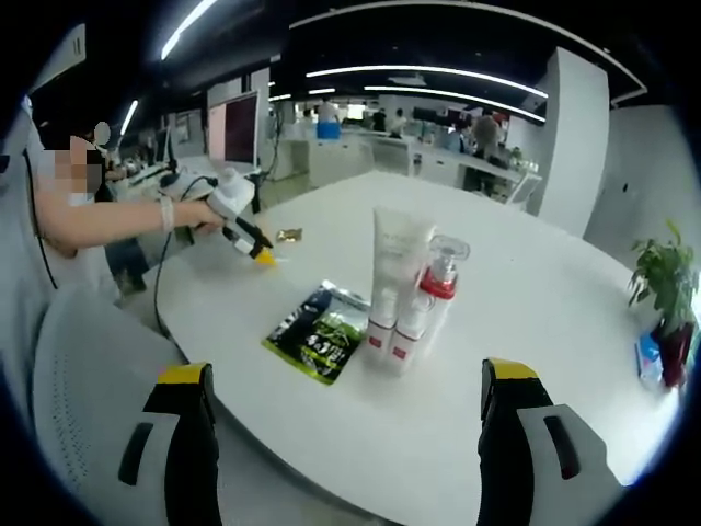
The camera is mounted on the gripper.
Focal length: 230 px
Input: Can you tell me whether the green-black packet located at (318, 334) or the white tube located at (394, 286) is closer to the camera? Format: JSON
Output: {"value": "white tube"}
Input: Find out if the point at (285, 430) is farther than 9 cm from the camera
Format: JSON
Output: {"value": true}
Input: How far back from the lens is the point at (366, 301) in cm? Format: JSON
Output: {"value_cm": 36.8}
Input: What's the straight distance from the white tube located at (394, 286) over to the green-black packet located at (318, 334) in cm? Format: JSON
Output: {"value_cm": 14.5}
Input: Which is farther from the spot the photo was taken from, the point at (328, 79) or the point at (349, 400)? Format: JSON
Output: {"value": "point at (328, 79)"}
Input: Find the real distance, not the image one, between the point at (285, 430) and the point at (328, 79). Use cm. Format: JSON
Output: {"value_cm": 543.7}
Input: how about the point at (371, 117), is it farther than 200 cm from the camera
Format: JSON
Output: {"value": true}
Input: Is the point at (452, 193) further away from the camera than the point at (402, 248)? Format: JSON
Output: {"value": true}
